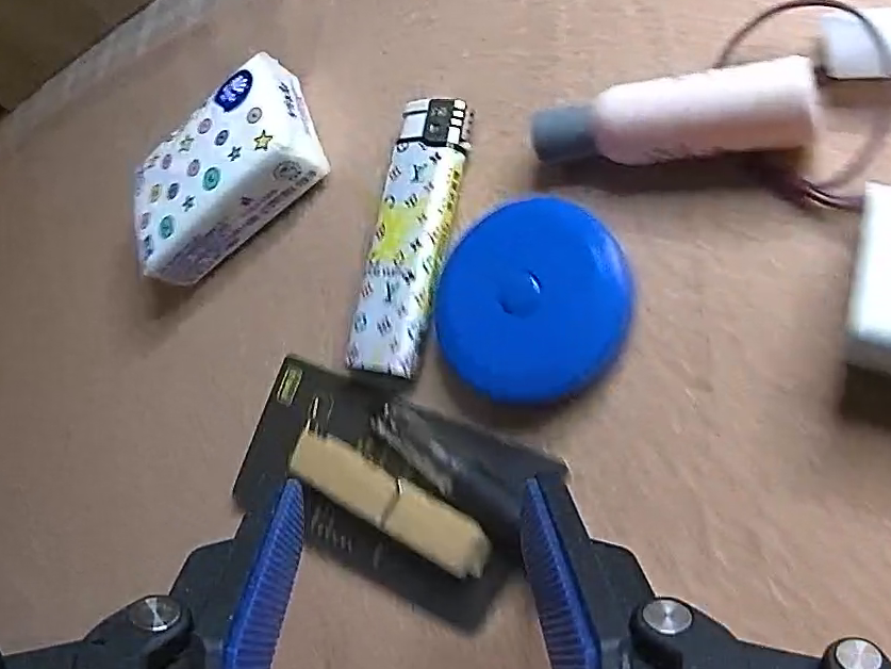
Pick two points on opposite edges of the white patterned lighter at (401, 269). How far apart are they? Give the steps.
Actual span ≈ 8.2 cm
Edge pixels: (375, 375), (445, 98)
Span in pixels = √((445 − 375)² + (375 − 98)²) = 286 px
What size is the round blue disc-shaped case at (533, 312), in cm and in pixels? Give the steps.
Actual span ≈ 5.1 cm
Edge pixels: (533, 195), (533, 406)
Span in pixels = 406 − 195 = 211 px
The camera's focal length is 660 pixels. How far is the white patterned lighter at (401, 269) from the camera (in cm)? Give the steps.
Depth = focal length × actual span / span in pixels = 660 × 8.2 / 286 = 18.9 cm
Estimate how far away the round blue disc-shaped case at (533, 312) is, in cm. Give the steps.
Depth = focal length × actual span / span in pixels = 660 × 5.1 / 211 = 16.0 cm
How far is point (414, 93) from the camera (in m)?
0.204
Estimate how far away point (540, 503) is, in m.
0.110
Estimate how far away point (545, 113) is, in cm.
15.9
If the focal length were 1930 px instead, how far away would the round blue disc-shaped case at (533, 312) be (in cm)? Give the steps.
Depth = focal length × actual span / span in pixels = 1930 × 5.1 / 211 = 46.6 cm
